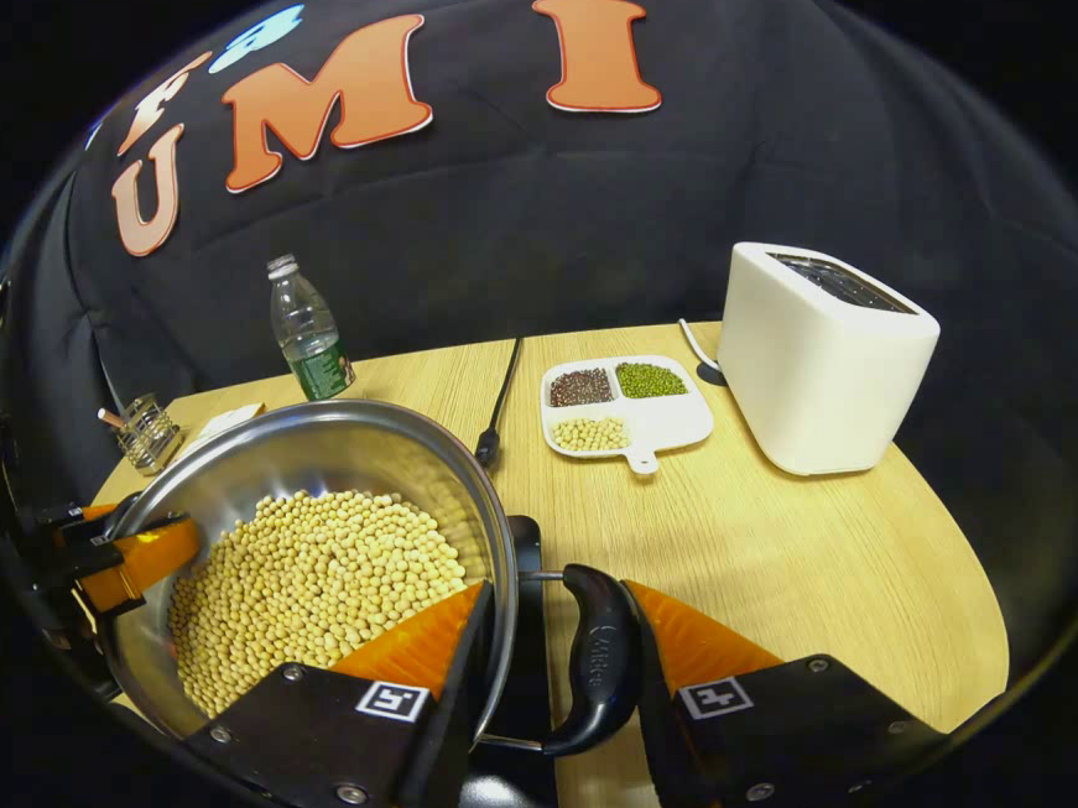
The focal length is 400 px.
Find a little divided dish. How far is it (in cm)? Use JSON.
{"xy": [665, 422], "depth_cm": 33.5}
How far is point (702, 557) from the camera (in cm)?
23.3
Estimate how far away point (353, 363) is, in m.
0.56
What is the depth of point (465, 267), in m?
0.53
